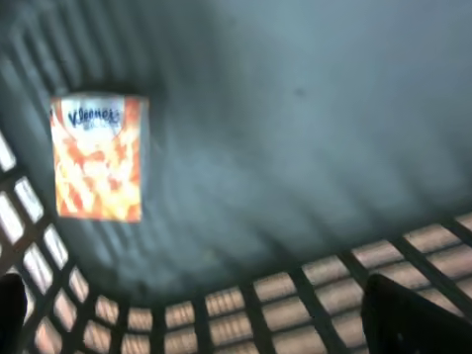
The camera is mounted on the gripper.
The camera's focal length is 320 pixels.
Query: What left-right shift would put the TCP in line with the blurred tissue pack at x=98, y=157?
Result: 0.053 m left
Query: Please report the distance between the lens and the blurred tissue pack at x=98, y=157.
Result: 0.188 m
